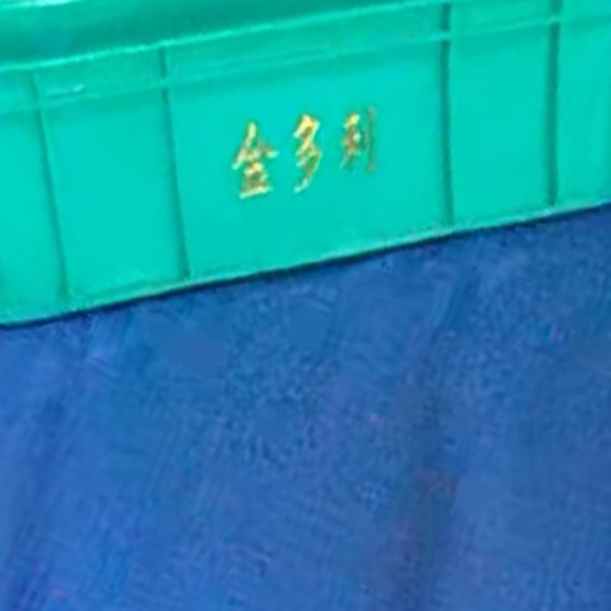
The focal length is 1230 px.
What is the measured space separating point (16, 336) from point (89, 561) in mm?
140

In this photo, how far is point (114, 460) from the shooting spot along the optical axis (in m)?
0.71

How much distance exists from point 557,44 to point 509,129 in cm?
5.6

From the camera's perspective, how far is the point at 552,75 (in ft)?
2.42

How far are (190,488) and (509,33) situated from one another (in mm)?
321

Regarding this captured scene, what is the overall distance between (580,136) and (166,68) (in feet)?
0.84

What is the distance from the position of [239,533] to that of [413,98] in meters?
0.27

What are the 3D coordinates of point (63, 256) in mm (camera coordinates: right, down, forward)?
(-136, -27, 683)

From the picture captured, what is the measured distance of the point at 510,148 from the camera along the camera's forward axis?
738mm

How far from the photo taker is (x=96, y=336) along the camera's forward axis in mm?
701

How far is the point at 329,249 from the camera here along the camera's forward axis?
0.72m

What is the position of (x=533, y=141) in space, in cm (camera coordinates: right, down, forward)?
(13.6, -9.8, 74.0)

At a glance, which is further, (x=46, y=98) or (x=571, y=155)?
(x=571, y=155)

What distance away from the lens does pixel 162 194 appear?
69.1cm

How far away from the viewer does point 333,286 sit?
729 mm

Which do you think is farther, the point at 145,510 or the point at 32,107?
the point at 145,510

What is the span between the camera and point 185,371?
0.71m

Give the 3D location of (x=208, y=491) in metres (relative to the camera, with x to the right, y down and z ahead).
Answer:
(-0.057, 0.108, 0.715)

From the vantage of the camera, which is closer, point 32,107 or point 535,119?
point 32,107

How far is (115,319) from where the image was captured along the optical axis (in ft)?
2.31

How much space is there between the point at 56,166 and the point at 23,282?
0.07m
